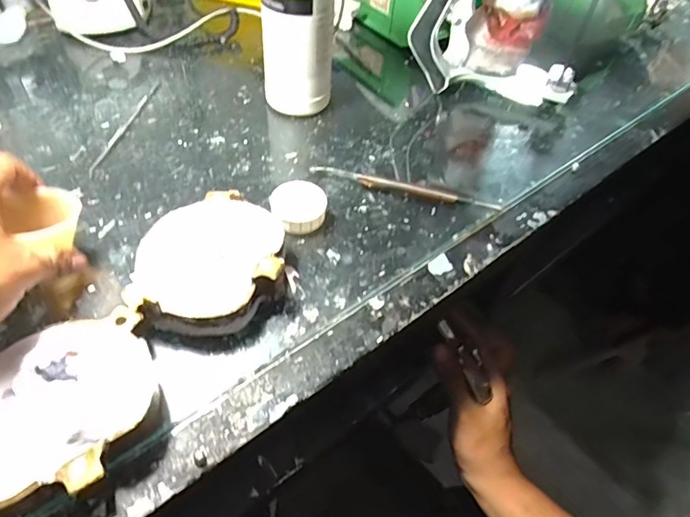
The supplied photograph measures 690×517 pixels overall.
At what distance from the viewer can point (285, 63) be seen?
1.499 feet

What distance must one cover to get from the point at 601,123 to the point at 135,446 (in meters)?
0.557

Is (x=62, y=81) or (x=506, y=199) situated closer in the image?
(x=506, y=199)

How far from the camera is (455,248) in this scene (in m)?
0.389

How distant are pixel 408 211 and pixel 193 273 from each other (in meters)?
0.195

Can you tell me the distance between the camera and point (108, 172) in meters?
0.415

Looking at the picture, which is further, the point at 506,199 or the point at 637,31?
the point at 637,31

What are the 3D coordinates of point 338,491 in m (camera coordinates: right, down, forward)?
(-0.007, 0.236, 0.474)

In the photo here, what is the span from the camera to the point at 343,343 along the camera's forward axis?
32.5 centimetres

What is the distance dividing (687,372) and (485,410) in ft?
3.668

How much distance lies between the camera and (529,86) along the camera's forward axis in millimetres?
564

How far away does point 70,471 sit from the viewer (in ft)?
0.776

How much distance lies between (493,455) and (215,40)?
0.549 meters

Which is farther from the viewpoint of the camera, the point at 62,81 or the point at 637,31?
the point at 637,31

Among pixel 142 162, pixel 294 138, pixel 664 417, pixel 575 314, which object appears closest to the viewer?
pixel 142 162

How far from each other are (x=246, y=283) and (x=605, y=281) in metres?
1.137

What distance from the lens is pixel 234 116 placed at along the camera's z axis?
48.6 centimetres

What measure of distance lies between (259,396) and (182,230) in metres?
0.129

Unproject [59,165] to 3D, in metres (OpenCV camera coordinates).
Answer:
(-0.253, -0.083, 0.415)

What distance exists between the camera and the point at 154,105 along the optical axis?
486 millimetres

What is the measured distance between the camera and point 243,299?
30.5 cm

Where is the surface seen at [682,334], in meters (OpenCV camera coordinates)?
(0.813, 0.184, 1.130)

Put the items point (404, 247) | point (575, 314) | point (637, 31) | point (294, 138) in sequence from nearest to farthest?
point (404, 247) < point (294, 138) < point (637, 31) < point (575, 314)
